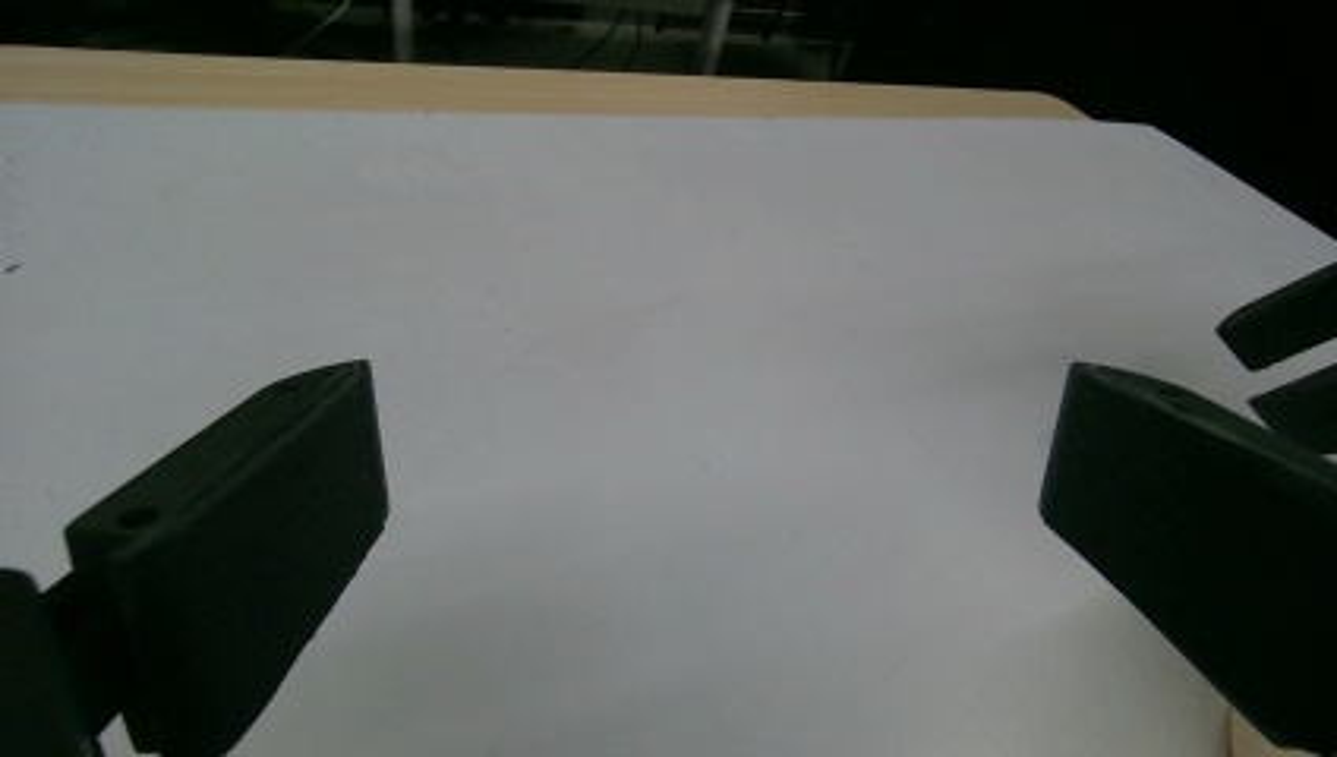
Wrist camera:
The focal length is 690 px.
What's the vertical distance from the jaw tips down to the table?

The tips are 9.6 cm up.

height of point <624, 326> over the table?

Its height is 0.0 cm.

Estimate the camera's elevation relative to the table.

The camera is at 17.4 cm.

